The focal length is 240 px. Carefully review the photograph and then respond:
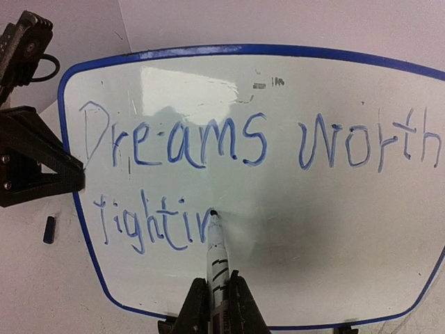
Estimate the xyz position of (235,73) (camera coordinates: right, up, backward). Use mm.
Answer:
(9, 47, -115)

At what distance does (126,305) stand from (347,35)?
0.57m

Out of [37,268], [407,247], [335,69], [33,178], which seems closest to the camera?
[335,69]

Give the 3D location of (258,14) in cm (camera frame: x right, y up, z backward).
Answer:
(9.3, 34.3, -46.0)

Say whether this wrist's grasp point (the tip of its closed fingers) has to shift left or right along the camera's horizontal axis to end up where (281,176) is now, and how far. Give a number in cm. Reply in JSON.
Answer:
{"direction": "right", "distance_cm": 3.3}

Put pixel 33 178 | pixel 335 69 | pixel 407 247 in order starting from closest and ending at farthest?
pixel 335 69, pixel 407 247, pixel 33 178

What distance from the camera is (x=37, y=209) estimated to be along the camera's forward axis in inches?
11.93

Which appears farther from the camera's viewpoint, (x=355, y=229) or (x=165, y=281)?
(x=165, y=281)

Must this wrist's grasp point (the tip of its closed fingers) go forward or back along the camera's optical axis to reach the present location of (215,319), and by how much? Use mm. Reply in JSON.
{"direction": "back", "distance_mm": 29}

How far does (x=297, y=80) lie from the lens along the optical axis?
4.38 inches

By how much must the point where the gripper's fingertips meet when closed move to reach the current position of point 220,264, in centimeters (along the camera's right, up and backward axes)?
(-0.1, 1.0, -0.3)

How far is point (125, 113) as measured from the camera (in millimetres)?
131

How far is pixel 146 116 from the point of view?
0.13 metres

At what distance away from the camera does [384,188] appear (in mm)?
120

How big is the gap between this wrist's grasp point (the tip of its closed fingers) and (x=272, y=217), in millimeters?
56

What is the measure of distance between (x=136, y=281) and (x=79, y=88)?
15.0 centimetres

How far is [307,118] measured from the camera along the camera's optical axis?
0.382 ft

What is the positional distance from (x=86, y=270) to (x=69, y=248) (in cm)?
4.4

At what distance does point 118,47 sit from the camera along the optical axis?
70.2 cm

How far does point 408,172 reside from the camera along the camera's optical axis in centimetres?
11.4

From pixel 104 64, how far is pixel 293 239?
156 mm

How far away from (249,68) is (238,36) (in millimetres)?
492

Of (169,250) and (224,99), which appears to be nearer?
(224,99)

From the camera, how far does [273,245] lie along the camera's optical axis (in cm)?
14.2

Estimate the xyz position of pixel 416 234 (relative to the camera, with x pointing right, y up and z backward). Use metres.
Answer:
(0.141, -0.047, -0.124)

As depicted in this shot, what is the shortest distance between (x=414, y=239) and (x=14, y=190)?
0.29 m
